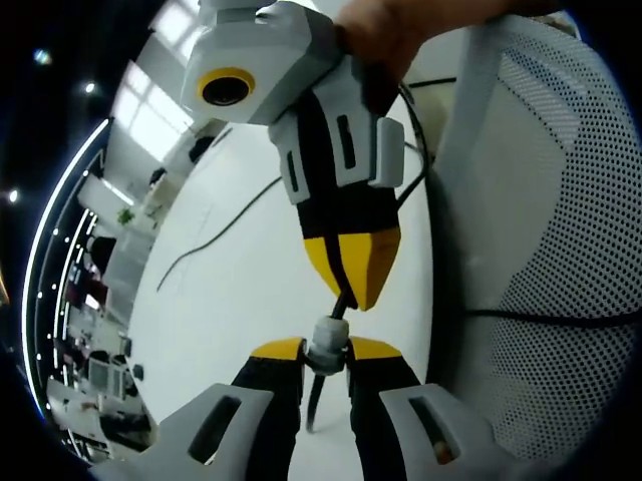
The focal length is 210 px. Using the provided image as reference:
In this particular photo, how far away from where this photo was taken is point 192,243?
536 millimetres

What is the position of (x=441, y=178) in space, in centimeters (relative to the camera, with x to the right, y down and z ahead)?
(14.8, -8.0, 23.1)

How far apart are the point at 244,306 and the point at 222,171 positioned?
0.572 metres

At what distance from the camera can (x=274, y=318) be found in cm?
27.4

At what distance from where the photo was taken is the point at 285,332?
255 millimetres

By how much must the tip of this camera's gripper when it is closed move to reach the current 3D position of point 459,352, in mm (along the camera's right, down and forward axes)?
(121, 43, 32)

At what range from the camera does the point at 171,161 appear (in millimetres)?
1211

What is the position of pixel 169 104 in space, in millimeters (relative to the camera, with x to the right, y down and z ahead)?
(-2243, -1984, 1945)

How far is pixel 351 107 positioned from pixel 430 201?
217 millimetres

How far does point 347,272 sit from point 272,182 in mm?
391

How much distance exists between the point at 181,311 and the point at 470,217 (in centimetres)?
58.4

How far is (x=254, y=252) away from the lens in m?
0.361

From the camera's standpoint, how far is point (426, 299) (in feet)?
0.632

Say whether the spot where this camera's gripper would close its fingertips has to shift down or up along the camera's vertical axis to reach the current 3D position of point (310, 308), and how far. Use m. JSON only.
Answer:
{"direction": "down", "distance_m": 0.024}

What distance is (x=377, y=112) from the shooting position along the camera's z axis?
7.3cm

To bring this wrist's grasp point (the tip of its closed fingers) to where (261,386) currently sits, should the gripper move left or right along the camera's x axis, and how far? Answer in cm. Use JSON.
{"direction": "left", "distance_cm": 2.6}

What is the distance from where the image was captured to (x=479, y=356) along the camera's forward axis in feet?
0.417

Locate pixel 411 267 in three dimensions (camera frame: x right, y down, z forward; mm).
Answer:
(95, 27, 218)

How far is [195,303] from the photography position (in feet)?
1.286

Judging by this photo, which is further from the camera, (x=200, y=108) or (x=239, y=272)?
(x=239, y=272)

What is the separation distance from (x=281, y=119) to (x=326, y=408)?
270mm

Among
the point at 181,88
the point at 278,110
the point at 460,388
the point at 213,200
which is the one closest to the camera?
the point at 278,110

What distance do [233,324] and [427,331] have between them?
0.286m

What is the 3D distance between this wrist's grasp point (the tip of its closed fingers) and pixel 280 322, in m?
0.171

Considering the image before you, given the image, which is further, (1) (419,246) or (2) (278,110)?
(1) (419,246)

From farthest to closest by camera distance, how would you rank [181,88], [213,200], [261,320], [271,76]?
[181,88], [213,200], [261,320], [271,76]

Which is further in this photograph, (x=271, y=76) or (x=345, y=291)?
(x=345, y=291)
